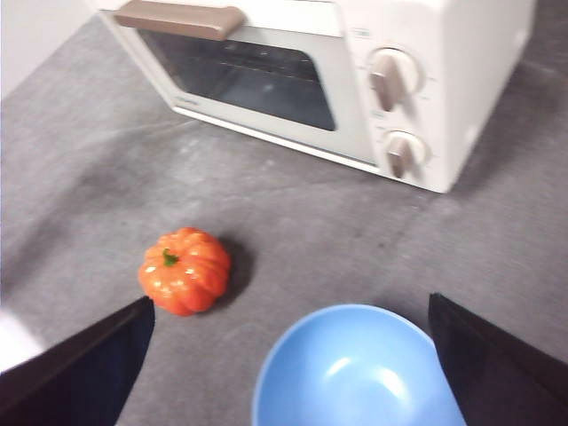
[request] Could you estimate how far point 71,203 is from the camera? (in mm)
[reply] 539 millimetres
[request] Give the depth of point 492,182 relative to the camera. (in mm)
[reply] 363 millimetres
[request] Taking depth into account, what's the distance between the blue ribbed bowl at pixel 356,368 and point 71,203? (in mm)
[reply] 433 millimetres
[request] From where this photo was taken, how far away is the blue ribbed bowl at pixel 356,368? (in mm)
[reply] 313 millimetres
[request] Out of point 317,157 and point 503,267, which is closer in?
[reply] Point 503,267
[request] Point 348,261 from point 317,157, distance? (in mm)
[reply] 134 millimetres
